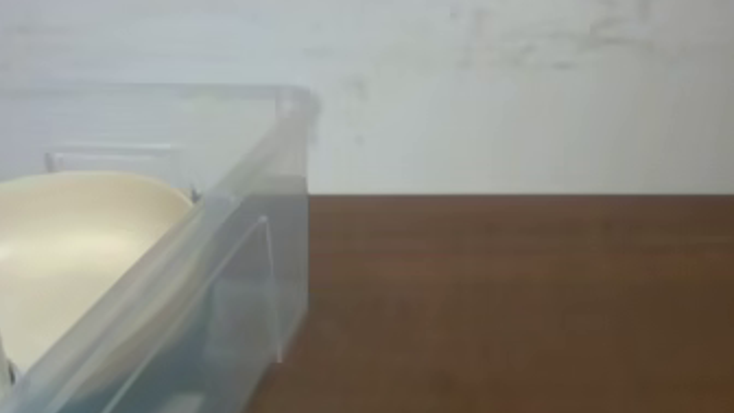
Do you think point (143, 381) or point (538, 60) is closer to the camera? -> Point (143, 381), I think.
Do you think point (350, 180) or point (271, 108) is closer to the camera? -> Point (271, 108), I think.
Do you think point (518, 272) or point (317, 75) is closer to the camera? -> Point (518, 272), I think.
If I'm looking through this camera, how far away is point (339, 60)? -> Roughly 0.592 m from the viewpoint.
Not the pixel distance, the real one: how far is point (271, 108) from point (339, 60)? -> Around 0.174 m.
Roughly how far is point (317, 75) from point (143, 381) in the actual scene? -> Looks like 0.388 m.
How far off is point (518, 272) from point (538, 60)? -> Roughly 0.184 m.
